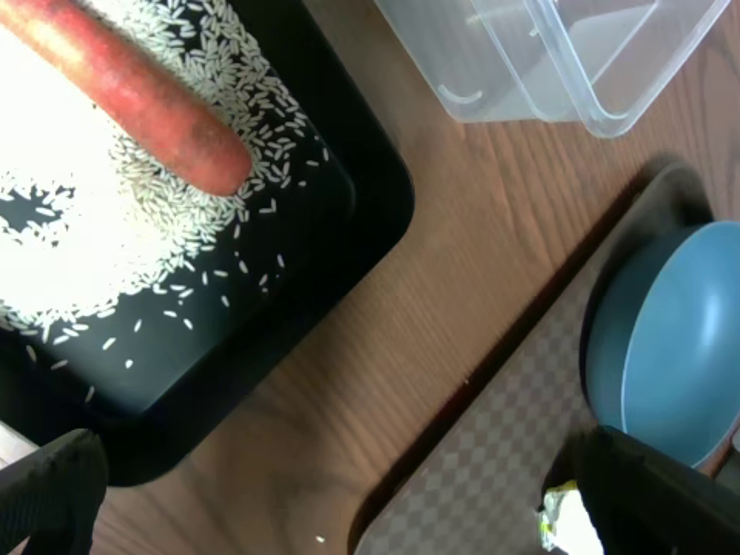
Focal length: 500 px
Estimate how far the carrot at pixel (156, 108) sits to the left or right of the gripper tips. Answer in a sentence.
Lining my fingers up with the carrot takes a sideways move of 6.9 centimetres to the left.

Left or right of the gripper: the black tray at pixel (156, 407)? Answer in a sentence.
From the hand's current position, the black tray at pixel (156, 407) is to the left.

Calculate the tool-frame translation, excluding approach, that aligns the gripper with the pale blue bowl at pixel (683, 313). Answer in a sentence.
The sideways and vertical offset from the gripper's axis to the pale blue bowl at pixel (683, 313) is 29.2 centimetres to the right and 14.2 centimetres down.

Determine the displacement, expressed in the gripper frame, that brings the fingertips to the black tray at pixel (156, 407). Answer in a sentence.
In the gripper's frame, the offset from the fingertips to the black tray at pixel (156, 407) is 8.6 centimetres to the left, 8.4 centimetres down and 11.1 centimetres forward.

